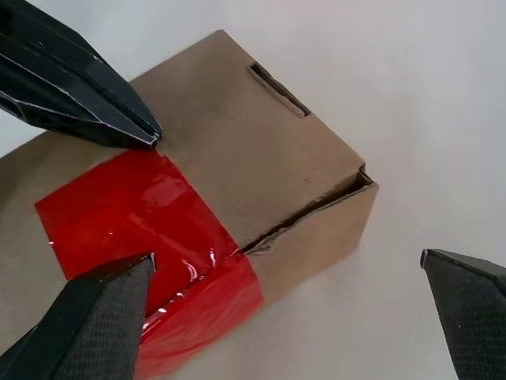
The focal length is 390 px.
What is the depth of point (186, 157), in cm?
12.9
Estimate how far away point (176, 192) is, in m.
0.124
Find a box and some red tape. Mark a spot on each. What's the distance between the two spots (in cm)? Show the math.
Box: pixel (283, 184), depth ≈ 12.0 cm
Red tape: pixel (133, 204), depth ≈ 12.4 cm
Difference in the image plane ≈ 4.8 cm
Depth difference = 12.4 − 12.0 = 0.4 cm
Distance = √(difference in the image plane² + depth difference²) = √(4.8² + 0.4²) = 4.8 cm
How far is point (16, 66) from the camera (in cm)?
11.2
